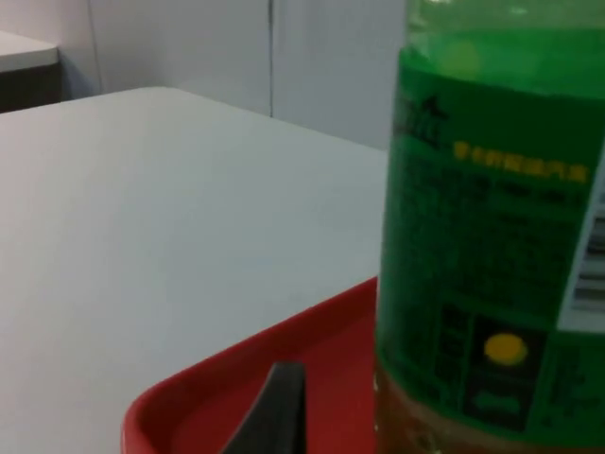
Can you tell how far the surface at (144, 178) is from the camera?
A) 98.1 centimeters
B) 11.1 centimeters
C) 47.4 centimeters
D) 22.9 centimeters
C) 47.4 centimeters
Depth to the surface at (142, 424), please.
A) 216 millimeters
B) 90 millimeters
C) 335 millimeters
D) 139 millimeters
A) 216 millimeters
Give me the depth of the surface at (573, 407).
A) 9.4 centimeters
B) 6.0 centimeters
A) 9.4 centimeters
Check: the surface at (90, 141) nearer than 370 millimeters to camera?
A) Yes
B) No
B) No
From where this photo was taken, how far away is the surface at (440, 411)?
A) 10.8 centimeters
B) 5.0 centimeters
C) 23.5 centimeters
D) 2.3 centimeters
A) 10.8 centimeters
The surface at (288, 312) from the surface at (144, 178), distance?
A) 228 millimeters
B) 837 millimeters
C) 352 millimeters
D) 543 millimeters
A) 228 millimeters
